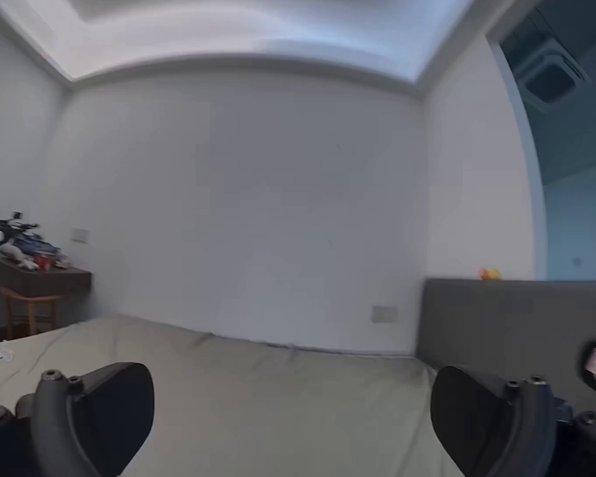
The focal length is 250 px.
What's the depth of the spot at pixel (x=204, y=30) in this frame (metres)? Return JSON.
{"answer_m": 1.40}
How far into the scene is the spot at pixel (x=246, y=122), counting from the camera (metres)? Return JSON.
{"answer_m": 1.54}
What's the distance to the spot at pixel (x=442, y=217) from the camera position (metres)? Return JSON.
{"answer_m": 1.40}
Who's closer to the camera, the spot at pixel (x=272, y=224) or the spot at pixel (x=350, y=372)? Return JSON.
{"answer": "spot at pixel (x=350, y=372)"}
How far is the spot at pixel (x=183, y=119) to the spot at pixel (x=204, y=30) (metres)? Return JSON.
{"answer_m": 0.78}
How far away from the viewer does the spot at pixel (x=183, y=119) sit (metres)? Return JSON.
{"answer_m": 1.51}
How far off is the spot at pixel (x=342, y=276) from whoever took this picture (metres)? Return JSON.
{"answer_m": 1.47}
